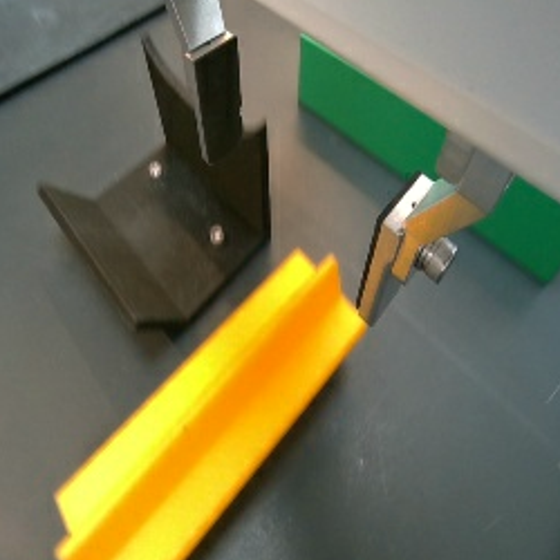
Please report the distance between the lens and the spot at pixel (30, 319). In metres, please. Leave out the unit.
0.228

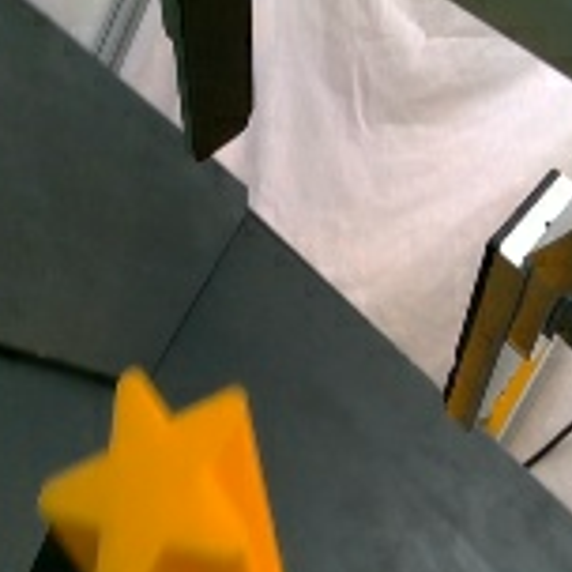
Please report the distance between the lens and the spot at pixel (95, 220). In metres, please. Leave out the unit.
0.488

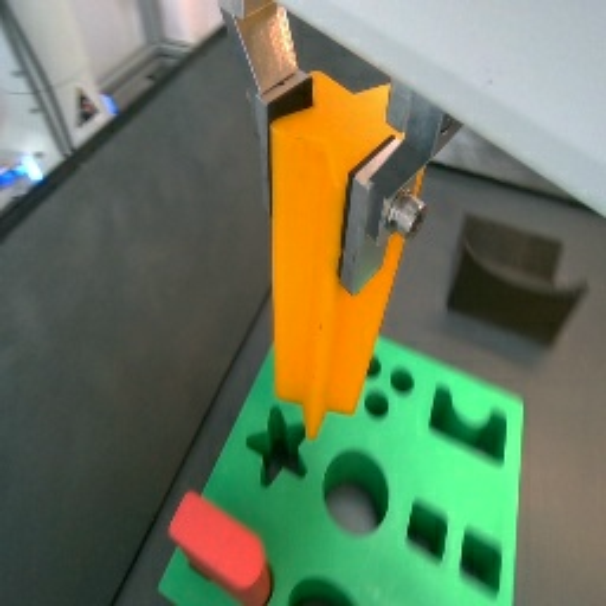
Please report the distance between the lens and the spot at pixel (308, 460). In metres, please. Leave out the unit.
0.309

